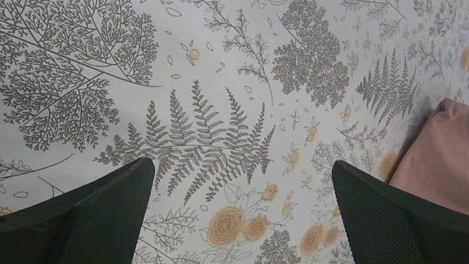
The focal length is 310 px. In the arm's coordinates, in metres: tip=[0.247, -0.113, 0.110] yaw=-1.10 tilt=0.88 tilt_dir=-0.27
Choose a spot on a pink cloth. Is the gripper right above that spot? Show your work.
Pink cloth: pixel (449, 168)
Going straight down, the gripper lands at: (159, 126)
Gap right in the image ≈ 0.429 m
Gap up in the image ≈ -0.125 m
Image right, in the arm's axes = (cos(yaw), sin(yaw)) = (cos(-1.10), sin(-1.10)) = (0.454, -0.891)
Image up, in the arm's axes = (-sin(yaw), cos(yaw)) = (0.891, 0.454)
Move = gap right × image right + gap up × image up = 0.429 × (0.454, -0.891) + (-0.125) × (0.891, 0.454) = (0.083, -0.439) m
New position = tip + move = (0.247, -0.113) + (0.083, -0.439) = (0.330, -0.552) m
Distance to move = √(0.083² + (-0.439)²) = 0.447 m
Lined up (within 0.02 m)? 0.447 ≥ 0.02, so no
